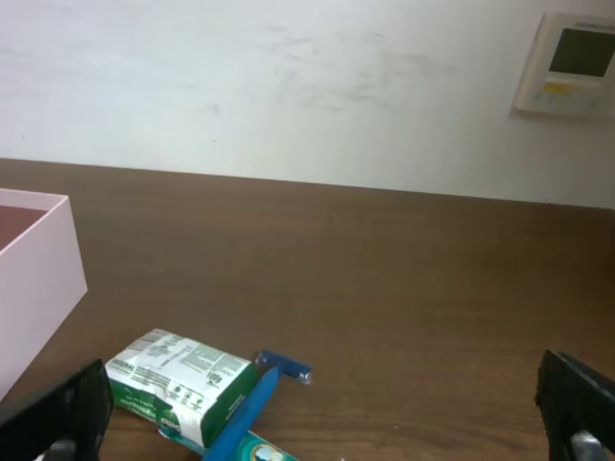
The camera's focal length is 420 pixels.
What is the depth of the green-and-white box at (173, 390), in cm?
24.7
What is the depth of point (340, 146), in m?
0.605
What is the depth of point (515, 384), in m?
0.325
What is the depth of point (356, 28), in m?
0.527
